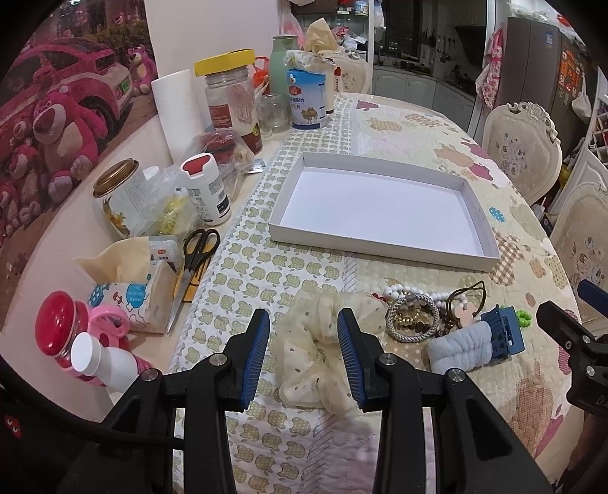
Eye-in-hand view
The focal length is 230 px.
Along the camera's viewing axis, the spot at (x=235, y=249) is 317 mm out.
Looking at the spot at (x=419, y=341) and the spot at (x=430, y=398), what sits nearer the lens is the spot at (x=430, y=398).
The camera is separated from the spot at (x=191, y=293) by 278 mm.
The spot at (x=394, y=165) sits 398 mm from the camera.
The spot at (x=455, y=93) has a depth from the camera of 1821 mm.
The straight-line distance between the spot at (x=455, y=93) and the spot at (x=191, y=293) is 3157 mm.
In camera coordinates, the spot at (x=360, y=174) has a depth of 419 mm.
